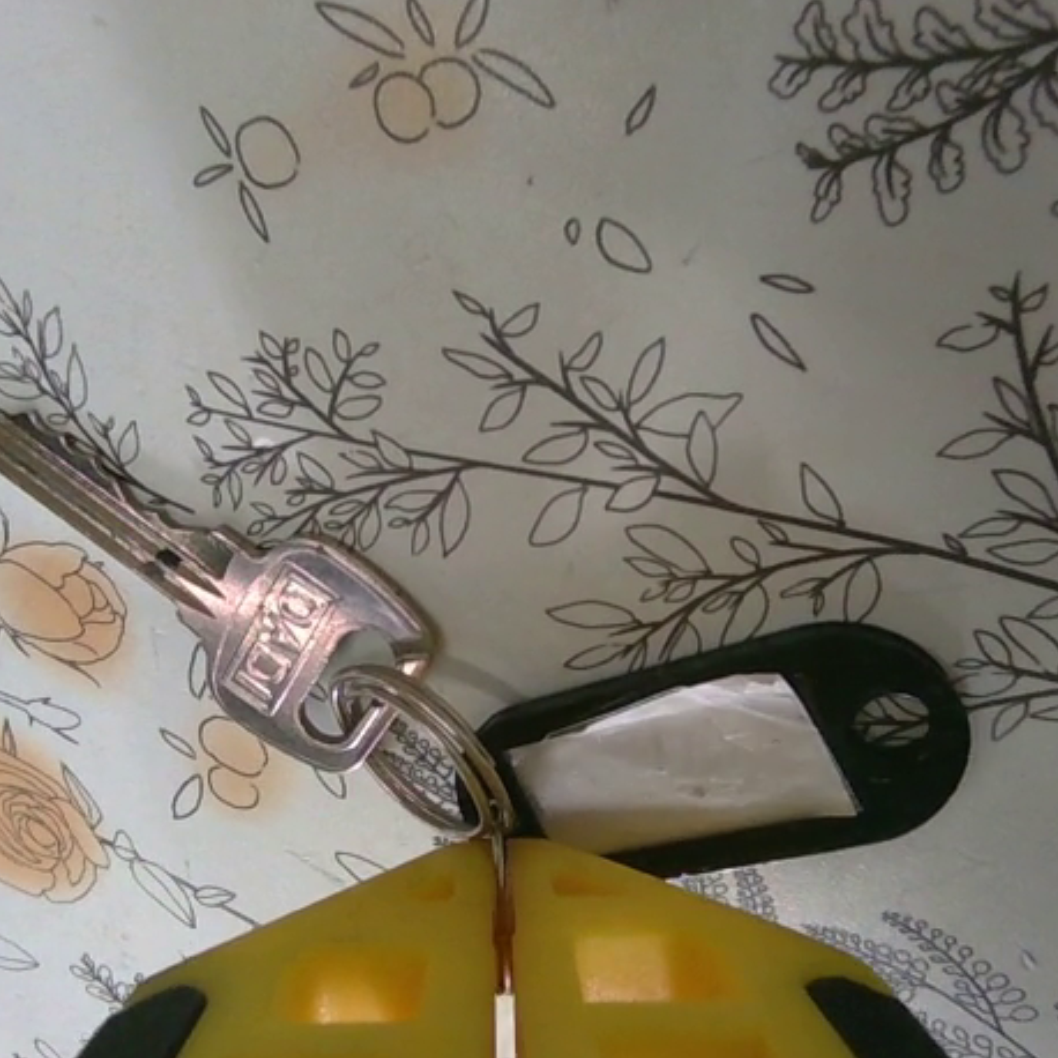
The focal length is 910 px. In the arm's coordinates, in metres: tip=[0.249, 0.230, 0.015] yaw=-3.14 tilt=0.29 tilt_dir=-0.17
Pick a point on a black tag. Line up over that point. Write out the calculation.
Black tag: at (714, 747)
Spot straight below the gripper: (517, 846)
Error right in the picture ≈ 0.020 m
Error up in the picture ≈ 0.017 m
Picture right, in the arm's axes = (cos(yaw), sin(yaw)) = (cos(-3.14), sin(-3.14)) = (-1.000, -0.002)
Picture up, in the arm's axes = (-sin(yaw), cos(yaw)) = (0.002, -1.000)
Move = error right × picture right + error up × picture up = 0.020 × (-1.000, -0.002) + 0.017 × (0.002, -1.000) = (-0.020, -0.017) m
New position = tip + move = (0.249, 0.230) + (-0.020, -0.017) = (0.229, 0.213) m
Length of the move = √((-0.020)² + (-0.017)²) = 0.026 m
Lined up before moving (within 0.02 m)? 0.026 ≥ 0.02, so no
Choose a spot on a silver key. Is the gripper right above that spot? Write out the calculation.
Silver key: at (292, 622)
Spot straight below the gripper: (517, 846)
Error right in the picture ≈ -0.024 m
Error up in the picture ≈ 0.025 m
Picture right, in the arm's axes = (cos(yaw), sin(yaw)) = (cos(-3.14), sin(-3.14)) = (-1.000, -0.002)
Picture up, in the arm's axes = (-sin(yaw), cos(yaw)) = (0.002, -1.000)
Move = error right × picture right + error up × picture up = -0.024 × (-1.000, -0.002) + 0.025 × (0.002, -1.000) = (0.024, -0.025) m
New position = tip + move = (0.249, 0.230) + (0.024, -0.025) = (0.273, 0.205) m
Length of the move = √(0.024² + (-0.025)²) = 0.035 m
Lined up (within 0.02 m)? 0.035 ≥ 0.02, so no
